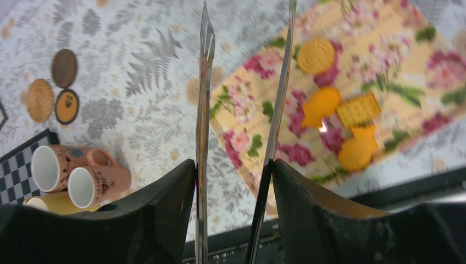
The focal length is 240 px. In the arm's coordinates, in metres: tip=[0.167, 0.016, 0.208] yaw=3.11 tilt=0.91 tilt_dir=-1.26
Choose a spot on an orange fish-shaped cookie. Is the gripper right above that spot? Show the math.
Orange fish-shaped cookie: at (322, 104)
Where the gripper would land: (293, 142)
Error right in the picture ~ 0.040 m
Error up in the picture ~ 0.051 m
Picture right, in the arm's axes = (cos(yaw), sin(yaw)) = (cos(3.11), sin(3.11)) = (-1.000, 0.032)
Picture up, in the arm's axes = (-sin(yaw), cos(yaw)) = (-0.032, -1.000)
Move = error right * picture right + error up * picture up = 0.040 * (-1.000, 0.032) + 0.051 * (-0.032, -1.000) = (-0.042, -0.050) m
Target = tip + move = (0.167, 0.016) + (-0.042, -0.050) = (0.125, -0.034) m
Distance to move = sqrt((-0.042)**2 + (-0.050)**2) = 0.065 m
Lined up (within 0.02 m)? 0.065 >= 0.02, so no
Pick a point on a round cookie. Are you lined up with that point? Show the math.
Round cookie: at (316, 53)
Where the gripper would land: (293, 142)
Error right in the picture ~ 0.031 m
Error up in the picture ~ 0.118 m
Picture right, in the arm's axes = (cos(yaw), sin(yaw)) = (cos(3.11), sin(3.11)) = (-1.000, 0.032)
Picture up, in the arm's axes = (-sin(yaw), cos(yaw)) = (-0.032, -1.000)
Move = error right * picture right + error up * picture up = 0.031 * (-1.000, 0.032) + 0.118 * (-0.032, -1.000) = (-0.035, -0.117) m
Target = tip + move = (0.167, 0.016) + (-0.035, -0.117) = (0.132, -0.101) m
Distance to move = sqrt((-0.035)**2 + (-0.117)**2) = 0.122 m
Lined up (within 0.02 m)? 0.122 >= 0.02, so no
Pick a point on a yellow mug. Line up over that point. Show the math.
Yellow mug: at (54, 203)
Where the gripper would land: (293, 142)
Error right in the picture ~ -0.407 m
Error up in the picture ~ -0.113 m
Picture right, in the arm's axes = (cos(yaw), sin(yaw)) = (cos(3.11), sin(3.11)) = (-1.000, 0.032)
Picture up, in the arm's axes = (-sin(yaw), cos(yaw)) = (-0.032, -1.000)
Move = error right * picture right + error up * picture up = -0.407 * (-1.000, 0.032) + (-0.113) * (-0.032, -1.000) = (0.411, 0.100) m
Target = tip + move = (0.167, 0.016) + (0.411, 0.100) = (0.578, 0.116) m
Distance to move = sqrt(0.411**2 + 0.100**2) = 0.423 m
Lined up to begin with (within 0.02 m)? 0.423 >= 0.02, so no
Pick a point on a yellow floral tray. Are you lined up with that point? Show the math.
Yellow floral tray: at (397, 62)
Where the gripper would land: (293, 142)
Error right in the picture ~ 0.124 m
Error up in the picture ~ 0.099 m
Picture right, in the arm's axes = (cos(yaw), sin(yaw)) = (cos(3.11), sin(3.11)) = (-1.000, 0.032)
Picture up, in the arm's axes = (-sin(yaw), cos(yaw)) = (-0.032, -1.000)
Move = error right * picture right + error up * picture up = 0.124 * (-1.000, 0.032) + 0.099 * (-0.032, -1.000) = (-0.127, -0.095) m
Target = tip + move = (0.167, 0.016) + (-0.127, -0.095) = (0.040, -0.079) m
Distance to move = sqrt((-0.127)**2 + (-0.095)**2) = 0.159 m
Lined up (within 0.02 m)? 0.159 >= 0.02, so no
